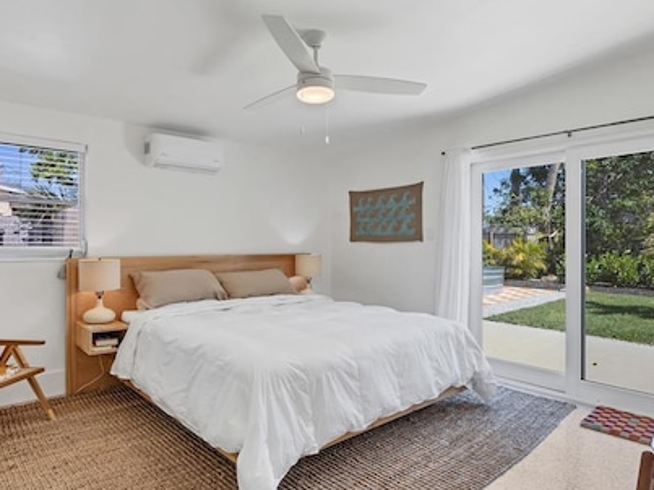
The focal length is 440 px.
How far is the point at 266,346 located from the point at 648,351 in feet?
9.35

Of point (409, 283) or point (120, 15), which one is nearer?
point (120, 15)

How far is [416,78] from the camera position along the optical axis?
10.7 feet

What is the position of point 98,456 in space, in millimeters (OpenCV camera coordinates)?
(-1338, 1232, 2449)

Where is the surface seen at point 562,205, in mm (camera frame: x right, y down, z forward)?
(1885, -322, 3705)

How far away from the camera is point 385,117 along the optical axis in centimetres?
413

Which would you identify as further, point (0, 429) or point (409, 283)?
point (409, 283)

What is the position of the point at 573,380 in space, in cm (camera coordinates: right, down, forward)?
(190, 105, 356)

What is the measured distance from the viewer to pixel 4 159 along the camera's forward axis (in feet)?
10.7

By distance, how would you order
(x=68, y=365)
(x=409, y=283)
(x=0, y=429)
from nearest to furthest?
(x=0, y=429) < (x=68, y=365) < (x=409, y=283)

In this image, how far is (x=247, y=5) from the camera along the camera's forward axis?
220 cm

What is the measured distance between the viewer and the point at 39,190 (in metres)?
3.41

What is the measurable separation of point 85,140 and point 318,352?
2.80m

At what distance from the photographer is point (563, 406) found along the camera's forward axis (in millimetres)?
3439

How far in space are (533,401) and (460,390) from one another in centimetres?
65

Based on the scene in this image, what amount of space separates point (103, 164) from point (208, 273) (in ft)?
4.37

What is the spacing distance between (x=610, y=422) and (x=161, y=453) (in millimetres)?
2966

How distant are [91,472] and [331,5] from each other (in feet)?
9.13

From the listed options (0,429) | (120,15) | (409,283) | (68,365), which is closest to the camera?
(120,15)

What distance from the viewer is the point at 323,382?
229 cm

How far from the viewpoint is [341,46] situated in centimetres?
270

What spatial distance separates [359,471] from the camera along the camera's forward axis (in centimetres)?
242
